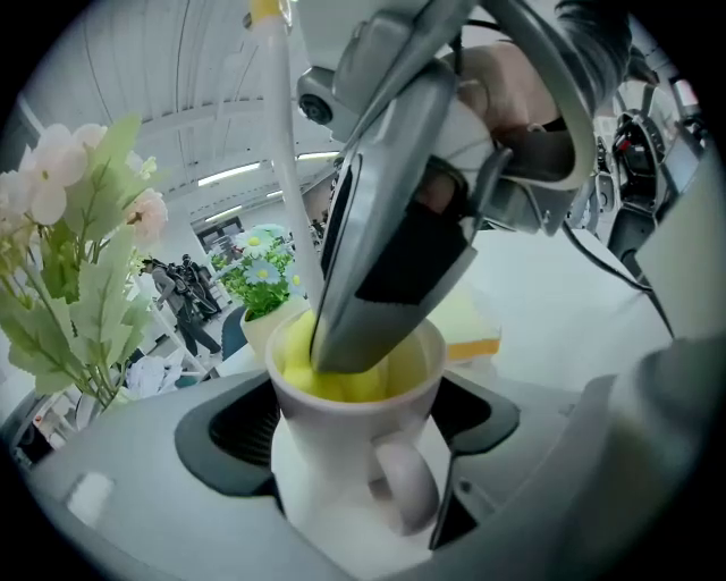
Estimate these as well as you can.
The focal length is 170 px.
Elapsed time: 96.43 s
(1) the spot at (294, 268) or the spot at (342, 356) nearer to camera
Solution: The spot at (342, 356)
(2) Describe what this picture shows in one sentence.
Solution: A fisheye wrist view shows a gripper at a white mug with something yellow inside it, with flowers and a potted plant nearby and people and equipment in a bright room behind.
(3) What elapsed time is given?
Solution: 96.43 seconds
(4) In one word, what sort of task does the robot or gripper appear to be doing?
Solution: Manipulation
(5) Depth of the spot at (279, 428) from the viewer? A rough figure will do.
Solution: Approximately 5 inches
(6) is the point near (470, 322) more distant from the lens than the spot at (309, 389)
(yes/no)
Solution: Yes
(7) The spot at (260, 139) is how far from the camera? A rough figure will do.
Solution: Approximately 89 inches
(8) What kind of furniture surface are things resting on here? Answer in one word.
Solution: Table
